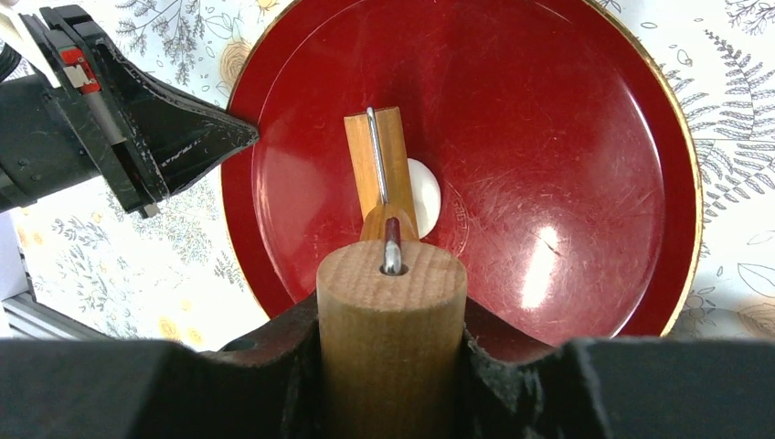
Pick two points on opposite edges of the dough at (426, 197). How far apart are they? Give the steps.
True size ≈ 4.1 cm
Opposite edges: (421, 163), (432, 229)
Size in the image = √((432 - 421)² + (229 - 163)²) = 67 px
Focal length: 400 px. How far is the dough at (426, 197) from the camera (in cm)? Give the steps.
Distance = focal length × true size / size in the image = 400 × 4.1 / 67 = 24.5 cm
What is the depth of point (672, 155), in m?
0.19
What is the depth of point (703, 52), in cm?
18.4
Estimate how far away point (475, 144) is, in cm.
23.6
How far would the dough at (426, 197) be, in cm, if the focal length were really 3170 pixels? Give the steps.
Distance = focal length × true size / size in the image = 3170 × 4.1 / 67 = 194.0 cm
